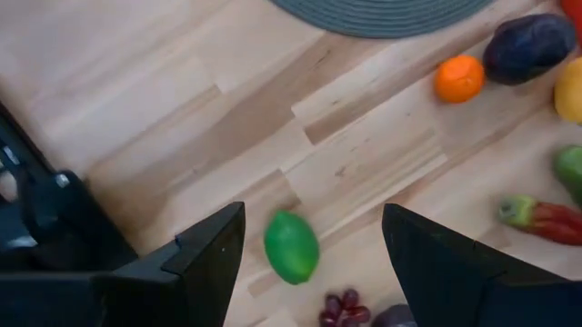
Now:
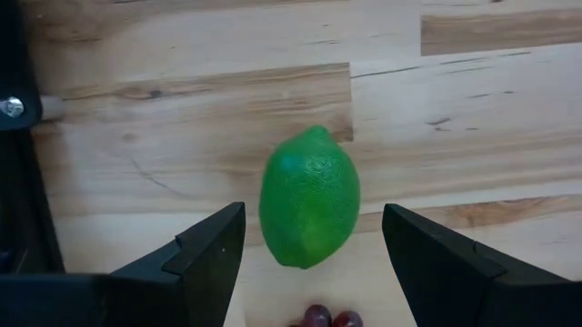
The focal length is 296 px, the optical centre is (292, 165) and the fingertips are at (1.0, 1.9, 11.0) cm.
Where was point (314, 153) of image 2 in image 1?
[282, 229]
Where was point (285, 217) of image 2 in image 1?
[284, 262]
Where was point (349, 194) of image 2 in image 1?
[308, 238]
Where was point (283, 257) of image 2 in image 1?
[293, 280]
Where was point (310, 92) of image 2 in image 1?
[269, 190]
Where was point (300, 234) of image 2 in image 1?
[293, 268]
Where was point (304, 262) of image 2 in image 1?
[303, 278]
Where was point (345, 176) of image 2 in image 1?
[301, 231]
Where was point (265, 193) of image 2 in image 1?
[269, 254]
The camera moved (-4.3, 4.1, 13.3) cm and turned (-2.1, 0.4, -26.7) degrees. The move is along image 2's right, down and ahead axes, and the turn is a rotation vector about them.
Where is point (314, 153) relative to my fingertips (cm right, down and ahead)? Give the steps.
Match in image 1: (282, 229)
Lens distortion: small
Corrected for the turn = (282, 229) rotated by (2.1, -0.4, 26.7) degrees = (255, 206)
Parallax in x = 255 − 314 = -59 px
Pixels from centre = 255 − 292 = -37 px
Depth = (focal length × move right − pixels from centre × move ahead) ÷ parallax = (296 × (-4.3) − (-37) × 13.3) ÷ (-59) = (-1272.8 − (-492.1)) ÷ (-59) = -780.7 ÷ (-59) = 13.2 cm
Right of the camera = (x − centre x) × depth ÷ focal length = (314 − 292) × 13.2 ÷ 296 = 1.0 cm
Down from the camera = (y − centre y) × depth ÷ focal length = (153 − 165) × 13.2 ÷ 296 = -0.5 cm
Offset = (right, down, depth) − fingertips = (1.0, -0.5, 13.2) − (1.0, 1.9, 11.0) = (0.0, -2.4, 2.2) cm
Between the fingers? no
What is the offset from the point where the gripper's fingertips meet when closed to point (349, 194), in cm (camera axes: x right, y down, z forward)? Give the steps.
Match in image 1: (308, 238)
Lens distortion: small
Corrected for the turn = (308, 238) rotated by (2.1, -0.4, 26.7) degrees = (274, 226)
Parallax in x = 274 − 349 = -75 px
Pixels from centre = 274 − 292 = -18 px
Depth = (focal length × move right − pixels from centre × move ahead) ÷ parallax = (296 × (-4.3) − (-18) × 13.3) ÷ (-75) = (-1272.8 − (-239.4)) ÷ (-75) = -1033.4 ÷ (-75) = 13.8 cm
Right of the camera = (x − centre x) × depth ÷ focal length = (349 − 292) × 13.8 ÷ 296 = 2.7 cm
Down from the camera = (y − centre y) × depth ÷ focal length = (194 − 165) × 13.8 ÷ 296 = 1.4 cm
Offset = (right, down, depth) − fingertips = (2.7, 1.4, 13.8) − (1.0, 1.9, 11.0) = (1.7, -0.5, 2.8) cm
Between the fingers? no
